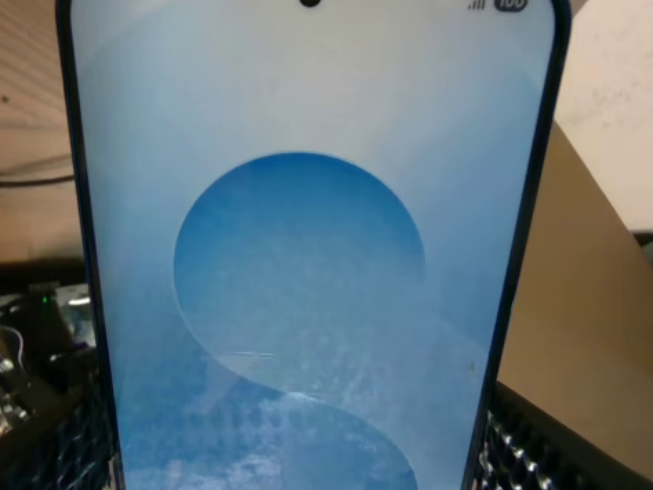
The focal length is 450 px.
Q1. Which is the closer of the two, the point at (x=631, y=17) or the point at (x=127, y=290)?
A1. The point at (x=127, y=290)

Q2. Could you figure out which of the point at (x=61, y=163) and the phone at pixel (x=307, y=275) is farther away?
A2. The point at (x=61, y=163)

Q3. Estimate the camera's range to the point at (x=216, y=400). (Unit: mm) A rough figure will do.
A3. 87 mm

